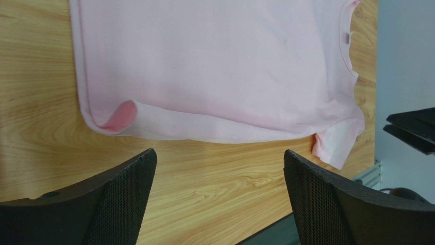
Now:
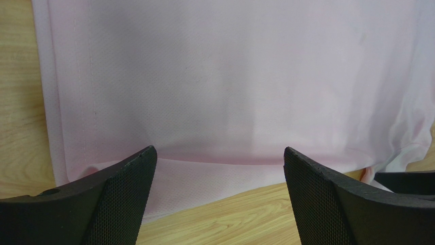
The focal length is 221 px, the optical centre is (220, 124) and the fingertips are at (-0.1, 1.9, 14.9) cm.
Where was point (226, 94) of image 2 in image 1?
[196, 77]
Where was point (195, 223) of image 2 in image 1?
[178, 191]
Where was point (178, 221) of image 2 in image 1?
[165, 188]
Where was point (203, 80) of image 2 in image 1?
[179, 68]
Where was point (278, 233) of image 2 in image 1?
[248, 208]
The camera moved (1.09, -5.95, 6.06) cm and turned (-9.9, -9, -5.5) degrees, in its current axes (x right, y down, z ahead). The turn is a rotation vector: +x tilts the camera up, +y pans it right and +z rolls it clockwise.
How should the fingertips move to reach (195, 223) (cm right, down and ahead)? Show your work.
Same point in image 1: (178, 191)
Lens distortion: small
With the camera's turn undone = (178, 191) rotated by (9.9, 9, 5.5) degrees = (210, 148)
Parallax in y = 148 - 223 = -75 px
Pixels from centre = 148 - 124 = 24 px
Depth = (focal length × move down - pixels from centre × move ahead) / parallax = (221 × (-5.95) - 24 × 6.06) / (-75) = (-1314.95 - 145.44) / (-75) = -1460.39 / (-75) = 19.5 cm
Right of the camera = (x - centre x) × depth / focal length = (195 - 220) × 19.5 / 221 = -2.2 cm
Down from the camera = (y - centre y) × depth / focal length = (223 - 124) × 19.5 / 221 = 8.7 cm
From the fingertips = (right, down, depth) - fingertips = (-2.2, 8.7, 19.5) - (-0.1, 1.9, 14.9) = (-2.1, 6.8, 4.6) cm
Would closing now pinch that exact spot? no
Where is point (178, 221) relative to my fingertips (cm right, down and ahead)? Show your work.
Same point in image 1: (165, 188)
Lens distortion: small
With the camera's turn undone = (165, 188) rotated by (9.9, 9, 5.5) degrees = (198, 143)
Parallax in y = 143 - 221 = -78 px
Pixels from centre = 143 - 124 = 19 px
Depth = (focal length × move down - pixels from centre × move ahead) / parallax = (221 × (-5.95) - 19 × 6.06) / (-78) = (-1314.95 - 115.14) / (-78) = -1430.09 / (-78) = 18.3 cm
Right of the camera = (x - centre x) × depth / focal length = (178 - 220) × 18.3 / 221 = -3.5 cm
Down from the camera = (y - centre y) × depth / focal length = (221 - 124) × 18.3 / 221 = 8.0 cm
From the fingertips = (right, down, depth) - fingertips = (-3.5, 8.0, 18.3) - (-0.1, 1.9, 14.9) = (-3.4, 6.1, 3.4) cm
Would closing now pinch that exact spot? no
